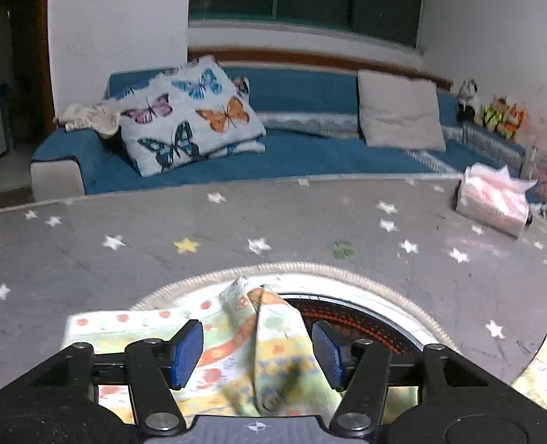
(1) Where in the image can you see the tissue pack? Answer 'can't see it' if you can't see it.
Solution: (494, 202)
(2) From the camera's point of view, is the grey star-printed table at (80, 255) more than 20 centimeters away? Answer 'can't see it' if you can't see it.
Solution: yes
(3) From this vantage point, how far off is point (107, 285) in cm? No need to be exact. Digits only.
Solution: 28
(4) Q: distance between point (24, 164) and point (226, 109) in cm? No need to be exact. Digits only.
Solution: 202
